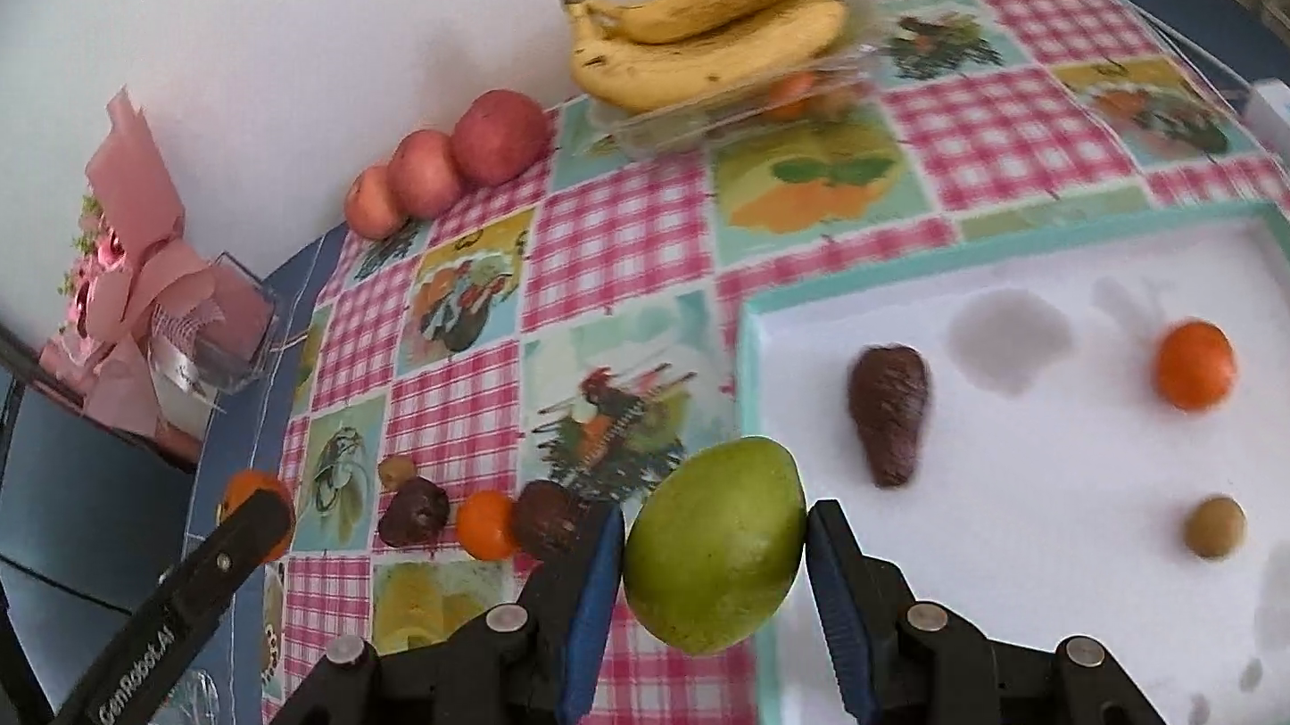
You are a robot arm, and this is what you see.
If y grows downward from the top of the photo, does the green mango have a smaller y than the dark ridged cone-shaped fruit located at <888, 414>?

no

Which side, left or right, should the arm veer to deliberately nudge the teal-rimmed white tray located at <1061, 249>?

right

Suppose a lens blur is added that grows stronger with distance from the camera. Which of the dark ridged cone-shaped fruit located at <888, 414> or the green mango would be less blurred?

the green mango

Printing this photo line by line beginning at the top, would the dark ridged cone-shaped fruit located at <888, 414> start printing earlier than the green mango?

yes

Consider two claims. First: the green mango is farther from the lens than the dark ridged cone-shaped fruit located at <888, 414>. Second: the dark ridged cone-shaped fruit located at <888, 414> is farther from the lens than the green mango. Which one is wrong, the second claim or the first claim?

the first claim

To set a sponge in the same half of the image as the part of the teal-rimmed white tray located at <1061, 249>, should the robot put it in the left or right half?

right

